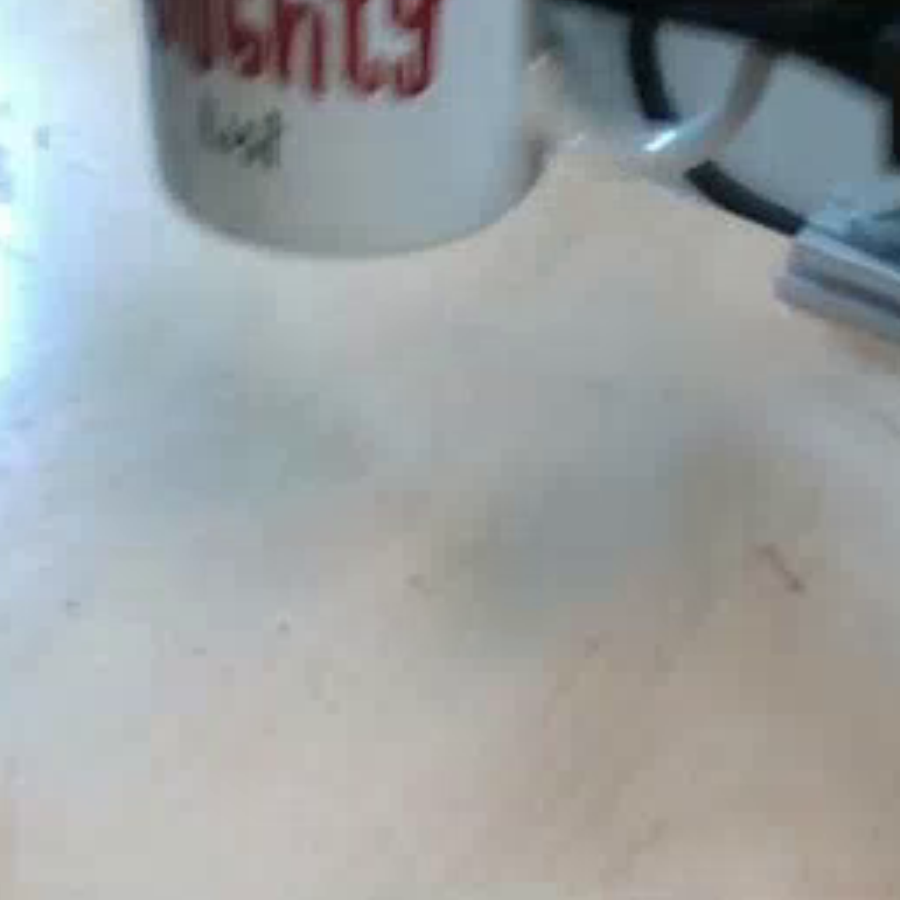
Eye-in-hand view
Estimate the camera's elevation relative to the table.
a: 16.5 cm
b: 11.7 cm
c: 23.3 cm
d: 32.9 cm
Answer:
d
